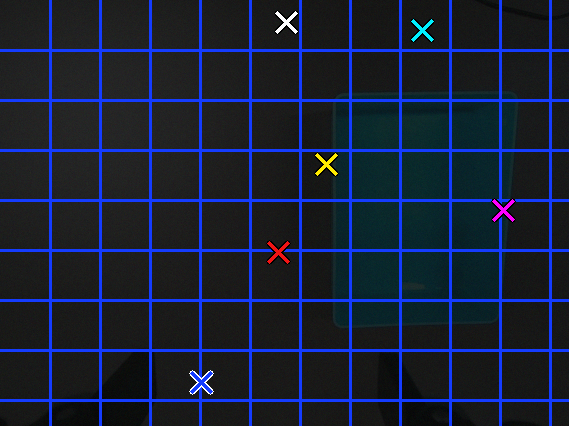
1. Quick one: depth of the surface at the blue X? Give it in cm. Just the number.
65.7
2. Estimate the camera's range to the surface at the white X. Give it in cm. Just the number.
56.4
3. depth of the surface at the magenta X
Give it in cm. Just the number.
50.9
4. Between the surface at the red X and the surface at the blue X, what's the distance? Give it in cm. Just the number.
27.1
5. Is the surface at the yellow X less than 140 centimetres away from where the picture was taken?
yes
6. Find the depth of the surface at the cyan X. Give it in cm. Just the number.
56.3
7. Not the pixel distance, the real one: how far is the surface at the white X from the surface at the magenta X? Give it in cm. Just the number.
40.9
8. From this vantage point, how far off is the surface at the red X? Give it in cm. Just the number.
61.9
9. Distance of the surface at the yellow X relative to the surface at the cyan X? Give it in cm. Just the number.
24.3
